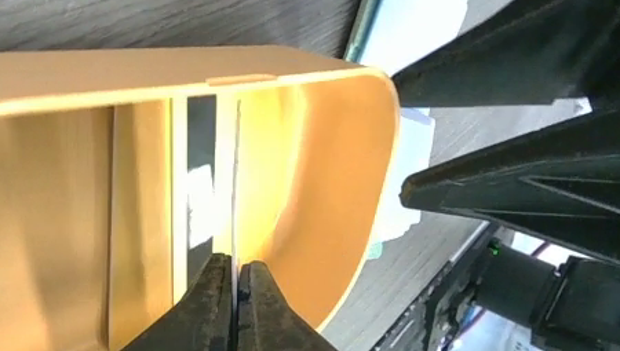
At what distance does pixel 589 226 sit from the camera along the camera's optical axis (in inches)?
8.03

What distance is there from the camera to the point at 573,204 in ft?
0.65

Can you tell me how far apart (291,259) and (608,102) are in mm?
127

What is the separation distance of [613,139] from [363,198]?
0.284 ft

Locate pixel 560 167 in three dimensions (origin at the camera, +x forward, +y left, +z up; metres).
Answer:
(0.175, -0.069, 0.002)

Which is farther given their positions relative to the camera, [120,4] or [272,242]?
[272,242]

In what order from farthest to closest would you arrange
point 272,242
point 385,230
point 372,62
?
point 385,230 > point 372,62 > point 272,242

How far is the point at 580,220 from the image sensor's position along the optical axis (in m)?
0.20

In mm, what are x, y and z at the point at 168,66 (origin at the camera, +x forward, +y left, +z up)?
(131, 32, 24)

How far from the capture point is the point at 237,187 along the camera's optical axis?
20.8 centimetres

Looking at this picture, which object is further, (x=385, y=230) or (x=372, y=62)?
(x=385, y=230)

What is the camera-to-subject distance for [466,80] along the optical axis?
21.5 cm

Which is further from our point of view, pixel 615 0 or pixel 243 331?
pixel 615 0

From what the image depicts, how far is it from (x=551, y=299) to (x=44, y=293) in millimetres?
464

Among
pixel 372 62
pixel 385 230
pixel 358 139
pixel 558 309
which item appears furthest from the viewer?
pixel 558 309

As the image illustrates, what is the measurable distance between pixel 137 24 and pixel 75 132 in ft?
0.11

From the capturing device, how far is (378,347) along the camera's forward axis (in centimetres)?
44.1

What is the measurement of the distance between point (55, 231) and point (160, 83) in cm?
6.5

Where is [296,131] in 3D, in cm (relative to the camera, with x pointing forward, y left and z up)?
(22.8, 0.6, 1.7)

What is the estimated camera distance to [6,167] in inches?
5.35

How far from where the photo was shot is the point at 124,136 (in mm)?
162

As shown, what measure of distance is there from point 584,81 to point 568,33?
30 millimetres

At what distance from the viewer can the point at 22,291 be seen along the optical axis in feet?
0.50
